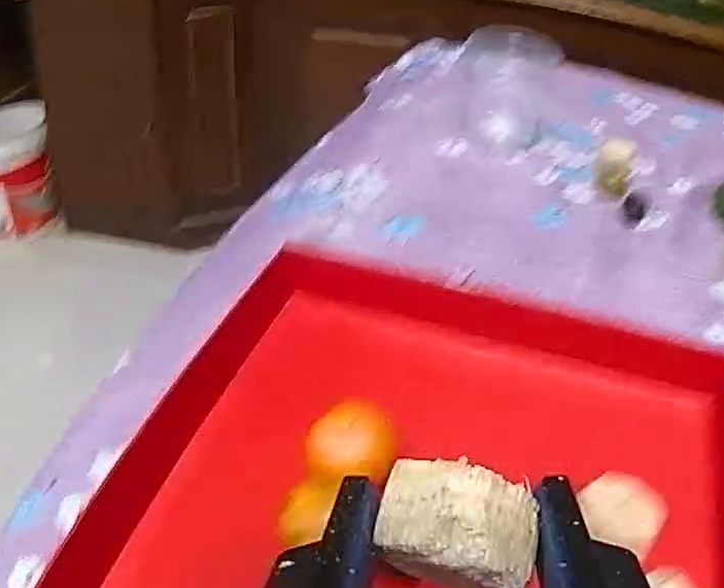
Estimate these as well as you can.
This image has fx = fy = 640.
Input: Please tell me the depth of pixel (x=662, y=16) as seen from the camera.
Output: 3.7 ft
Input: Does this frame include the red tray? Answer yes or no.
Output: Yes
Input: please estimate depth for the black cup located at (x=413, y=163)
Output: Not visible
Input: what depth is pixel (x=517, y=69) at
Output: 1.5 ft
